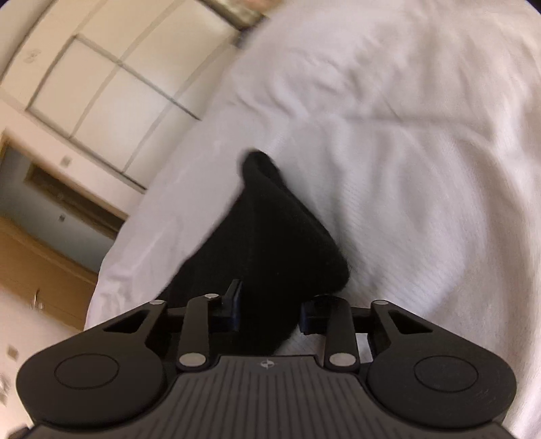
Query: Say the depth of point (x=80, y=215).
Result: Measured from the camera, point (x=80, y=215) is 224 centimeters away.
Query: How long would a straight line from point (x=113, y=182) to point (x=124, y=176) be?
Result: The Euclidean distance from point (x=113, y=182) to point (x=124, y=176) measures 12 centimeters.
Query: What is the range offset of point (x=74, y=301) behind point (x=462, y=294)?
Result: The camera's distance to point (x=74, y=301) is greater than its distance to point (x=462, y=294) by 132 centimeters.
